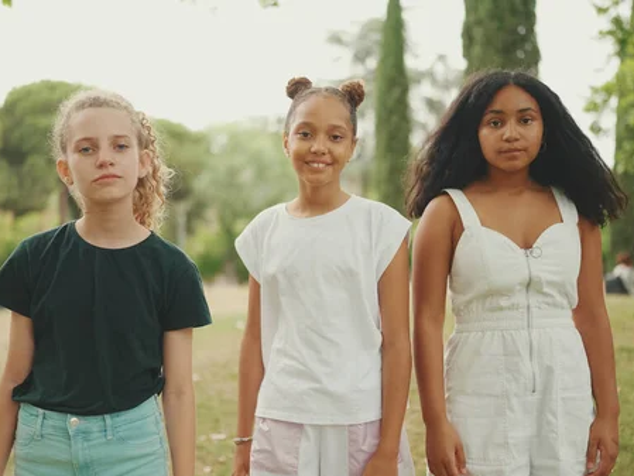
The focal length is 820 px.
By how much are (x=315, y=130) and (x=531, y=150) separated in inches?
24.6

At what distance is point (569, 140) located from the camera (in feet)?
8.20

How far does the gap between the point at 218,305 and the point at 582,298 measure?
1409 cm

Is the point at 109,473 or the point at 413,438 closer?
the point at 109,473

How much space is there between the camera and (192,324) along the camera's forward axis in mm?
2134

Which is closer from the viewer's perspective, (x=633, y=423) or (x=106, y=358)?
(x=106, y=358)

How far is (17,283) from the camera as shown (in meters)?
2.11

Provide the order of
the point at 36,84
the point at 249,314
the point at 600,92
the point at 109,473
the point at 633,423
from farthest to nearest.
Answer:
the point at 36,84, the point at 600,92, the point at 633,423, the point at 249,314, the point at 109,473

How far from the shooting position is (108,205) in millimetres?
2144

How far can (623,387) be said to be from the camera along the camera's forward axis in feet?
20.3

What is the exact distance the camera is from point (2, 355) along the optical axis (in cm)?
1009

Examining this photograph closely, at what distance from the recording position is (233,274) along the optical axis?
2954cm

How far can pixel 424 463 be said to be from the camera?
5.22m

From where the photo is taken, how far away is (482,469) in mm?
2254

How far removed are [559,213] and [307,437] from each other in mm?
990

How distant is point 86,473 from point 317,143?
1042mm

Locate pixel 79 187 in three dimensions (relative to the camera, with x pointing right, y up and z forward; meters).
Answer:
(-0.62, 0.13, 2.13)

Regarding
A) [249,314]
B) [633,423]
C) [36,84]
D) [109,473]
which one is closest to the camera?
[109,473]

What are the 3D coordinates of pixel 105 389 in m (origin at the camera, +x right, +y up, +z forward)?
(-0.52, -0.37, 2.02)

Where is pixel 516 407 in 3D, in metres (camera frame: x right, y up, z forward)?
(0.55, -0.47, 2.27)

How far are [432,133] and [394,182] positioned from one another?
15791mm

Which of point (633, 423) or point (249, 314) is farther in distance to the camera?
point (633, 423)

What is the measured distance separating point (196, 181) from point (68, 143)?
3190 centimetres
